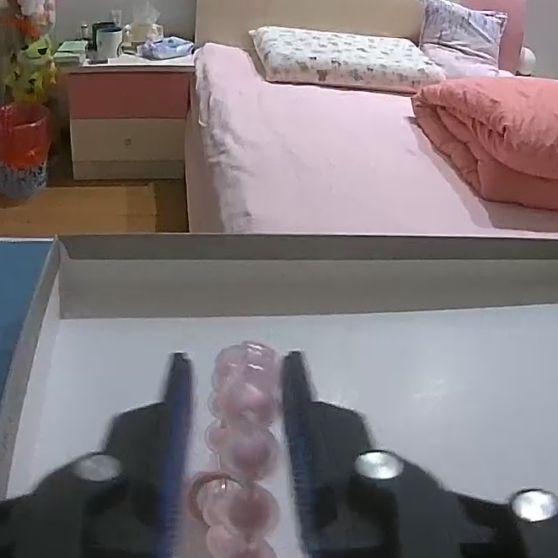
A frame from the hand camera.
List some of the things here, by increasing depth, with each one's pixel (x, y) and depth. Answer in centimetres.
white patterned pillow: [286, 55], 159.5 cm
plush toy: [31, 77], 173.6 cm
pink nightstand: [127, 114], 175.9 cm

